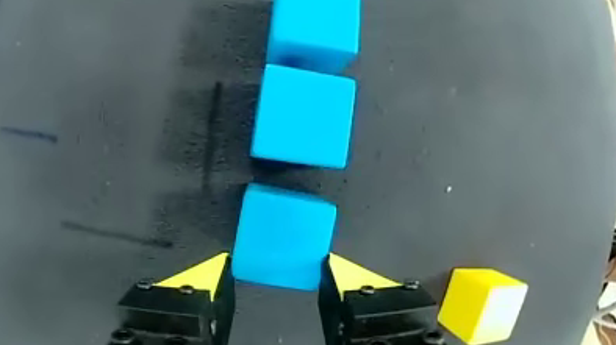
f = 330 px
Estimate the end blue cube at pixel (283, 236)'s real width, not how big it looks in the image. No need to be exact. Tell me briefly.
Answer:
3 cm or so.
I want to know how far the end blue cube at pixel (283, 236) is from the camera. No need to be exact. Tell me briefly.
Answer:
Roughly 10 cm from the viewpoint.
Range to the yellow cube at pixel (480, 303)? No need to be exact. Tell me briefly.
Answer:
11 cm from the camera.
